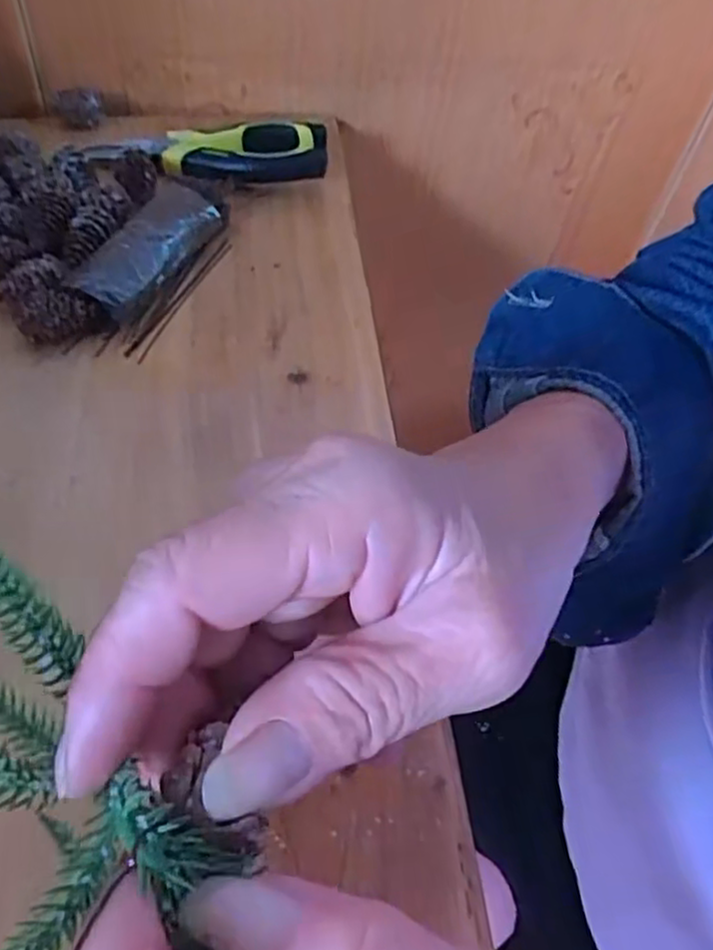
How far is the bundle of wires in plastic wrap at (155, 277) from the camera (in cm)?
35.5
